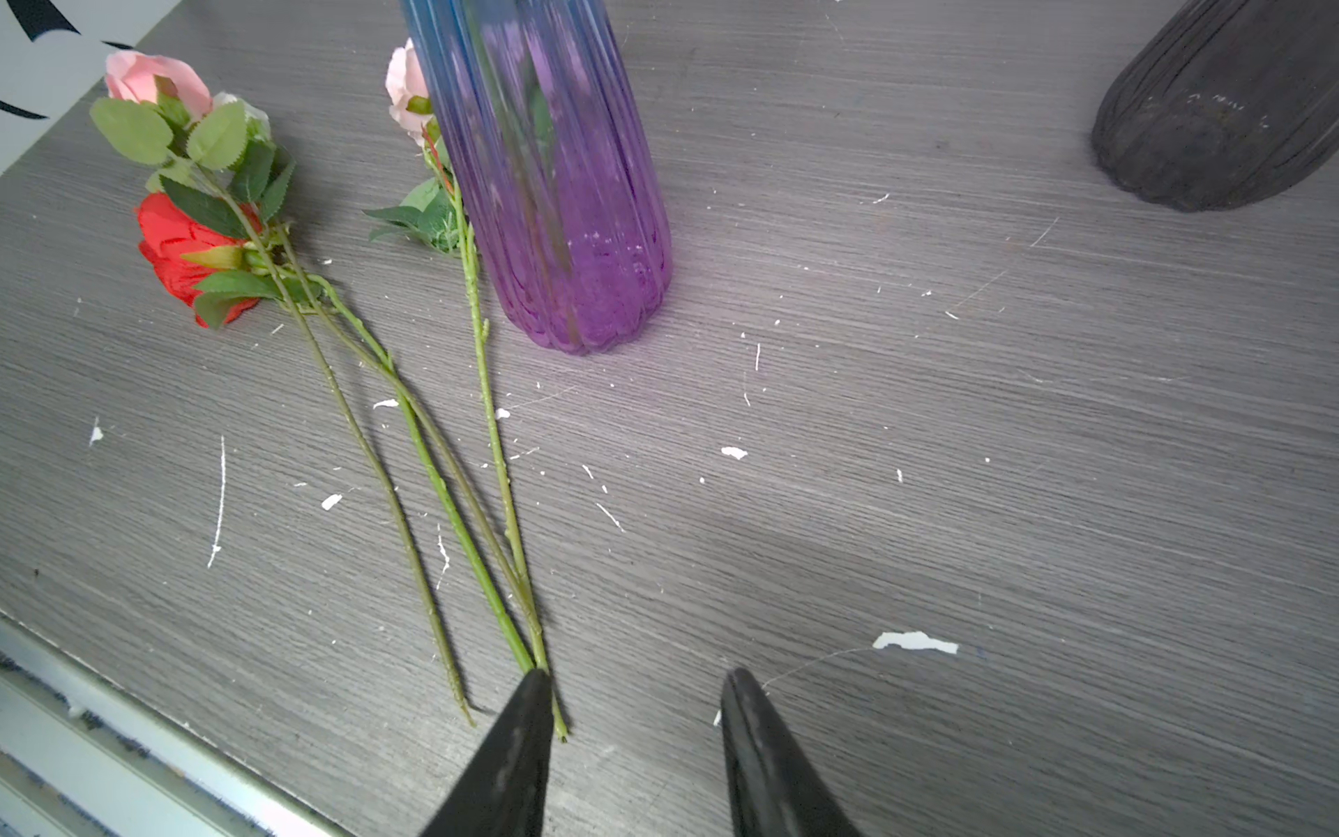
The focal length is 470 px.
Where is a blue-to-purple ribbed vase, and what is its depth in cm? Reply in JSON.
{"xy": [523, 65], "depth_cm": 16.8}
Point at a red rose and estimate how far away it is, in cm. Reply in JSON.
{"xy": [174, 236], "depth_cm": 30.2}
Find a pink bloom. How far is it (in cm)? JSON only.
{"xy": [132, 68], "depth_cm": 32.3}
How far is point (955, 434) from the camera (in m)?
0.238
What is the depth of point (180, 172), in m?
0.320
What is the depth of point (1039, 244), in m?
0.274
